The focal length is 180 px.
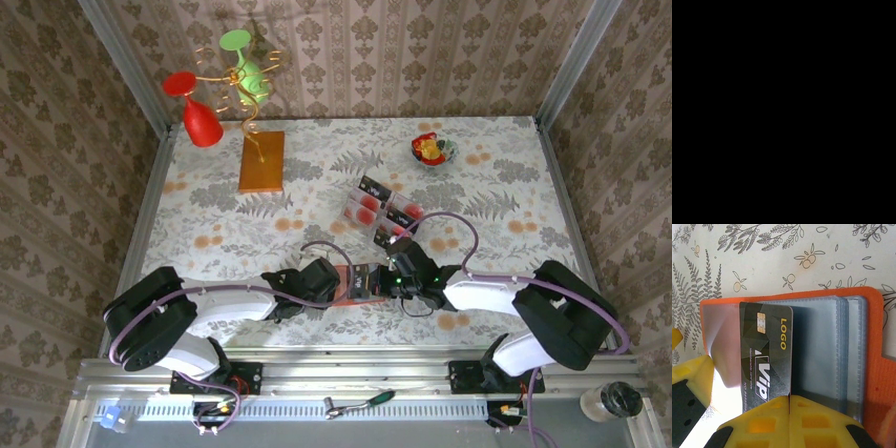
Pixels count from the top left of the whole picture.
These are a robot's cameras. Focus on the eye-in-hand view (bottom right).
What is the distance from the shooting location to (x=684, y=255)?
0.193 meters

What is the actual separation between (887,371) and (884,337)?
16mm

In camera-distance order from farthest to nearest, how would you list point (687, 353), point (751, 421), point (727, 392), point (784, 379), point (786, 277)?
point (687, 353) → point (727, 392) → point (786, 277) → point (784, 379) → point (751, 421)

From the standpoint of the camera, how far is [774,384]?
96mm

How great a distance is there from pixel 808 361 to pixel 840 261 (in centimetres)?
5.3

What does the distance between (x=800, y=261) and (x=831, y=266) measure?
0.79 inches

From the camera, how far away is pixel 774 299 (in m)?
0.117

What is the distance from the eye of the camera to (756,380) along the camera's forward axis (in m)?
0.107

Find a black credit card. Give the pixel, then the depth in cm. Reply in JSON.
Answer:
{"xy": [769, 350], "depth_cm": 9.6}

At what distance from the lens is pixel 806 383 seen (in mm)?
89

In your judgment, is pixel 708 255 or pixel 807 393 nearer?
pixel 807 393

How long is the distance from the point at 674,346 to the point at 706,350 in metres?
0.059

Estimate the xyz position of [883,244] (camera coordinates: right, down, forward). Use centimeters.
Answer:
(4.4, -4.1, 7.9)

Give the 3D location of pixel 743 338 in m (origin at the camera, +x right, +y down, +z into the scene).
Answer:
(-0.025, 0.001, 0.112)

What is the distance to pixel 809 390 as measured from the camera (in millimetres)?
88

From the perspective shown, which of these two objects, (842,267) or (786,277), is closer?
(842,267)

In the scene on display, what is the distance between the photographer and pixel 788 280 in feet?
0.368

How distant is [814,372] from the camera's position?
8.5cm
